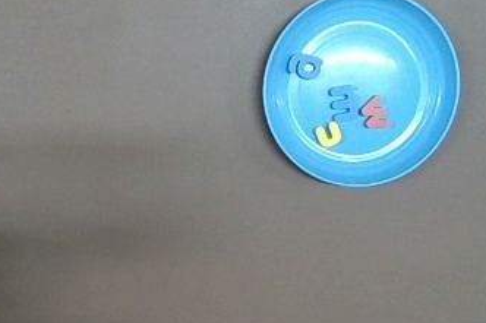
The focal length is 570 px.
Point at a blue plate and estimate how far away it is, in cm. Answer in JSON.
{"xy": [412, 119], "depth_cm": 58.3}
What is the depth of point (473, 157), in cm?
59.7
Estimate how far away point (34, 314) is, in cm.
64.1
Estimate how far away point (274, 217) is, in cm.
61.4
